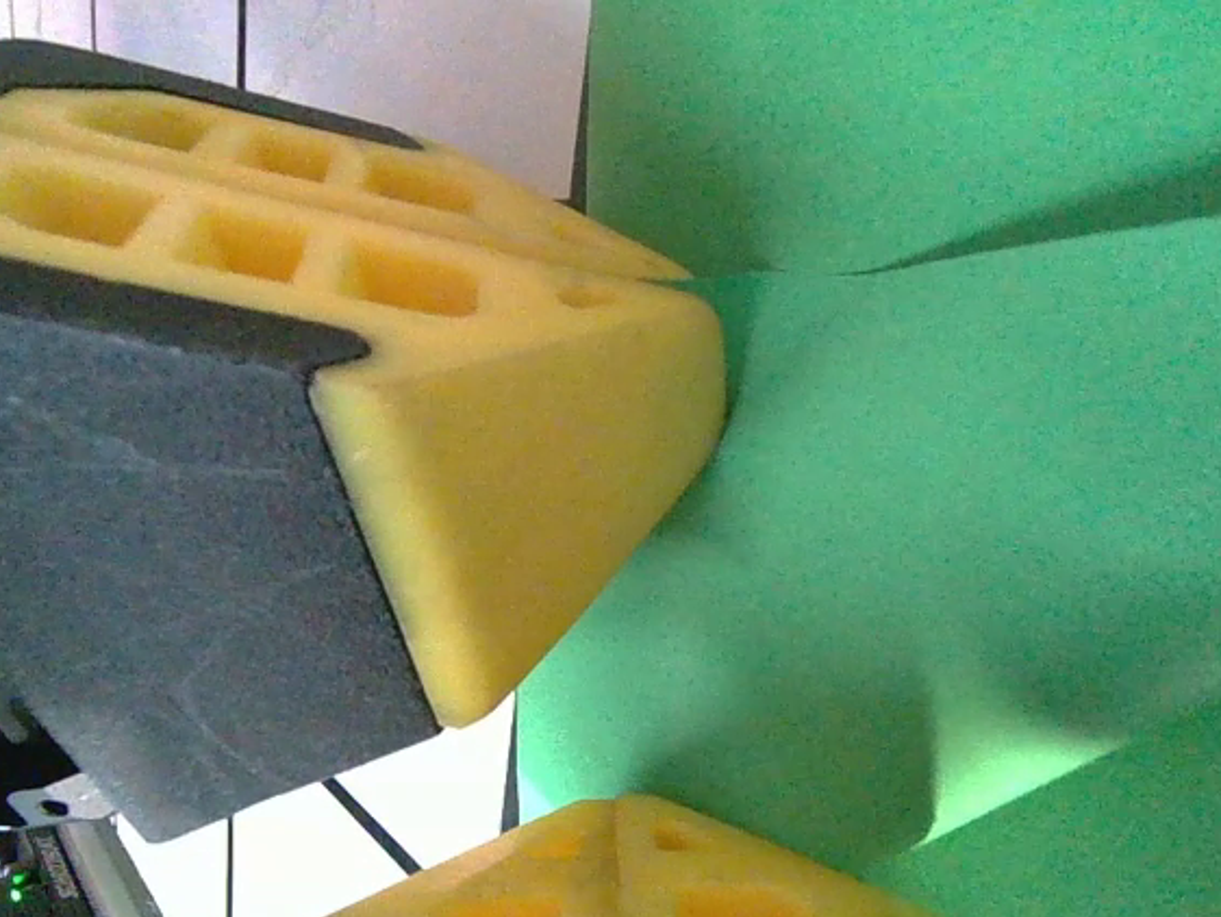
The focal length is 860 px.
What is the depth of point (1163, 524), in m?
0.057
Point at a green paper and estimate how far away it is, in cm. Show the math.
Location: (980, 537)
Endpoints: (880, 275), (948, 829)
Size in the image = √((948 - 880)² + (829 - 275)²) = 558 px
Real size ≈ 4.6 cm
Distance from the camera = focal length × real size / size in the image = 860 × 4.6 / 558 = 7.1 cm
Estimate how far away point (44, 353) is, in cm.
4.7
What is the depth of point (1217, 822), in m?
0.057
